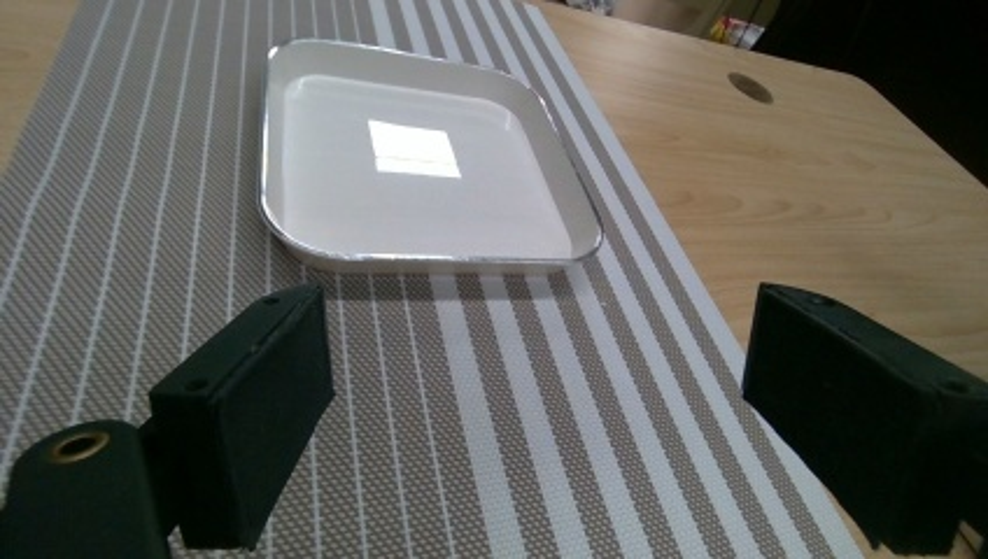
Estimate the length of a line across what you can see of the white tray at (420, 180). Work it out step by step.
True span ~ 15.3 cm
Opposite edges: (264, 156), (565, 156)
Span in the image = 565 - 264 = 301 px
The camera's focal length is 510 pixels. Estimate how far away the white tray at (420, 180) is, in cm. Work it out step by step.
Depth = focal length * true span / span in the image = 510 * 15.3 / 301 = 25.9 cm
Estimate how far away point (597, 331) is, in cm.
22.5
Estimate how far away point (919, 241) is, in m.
0.391
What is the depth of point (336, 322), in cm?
18.7
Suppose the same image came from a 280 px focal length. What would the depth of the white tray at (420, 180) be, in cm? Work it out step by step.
Depth = focal length * true span / span in the image = 280 * 15.3 / 301 = 14.2 cm
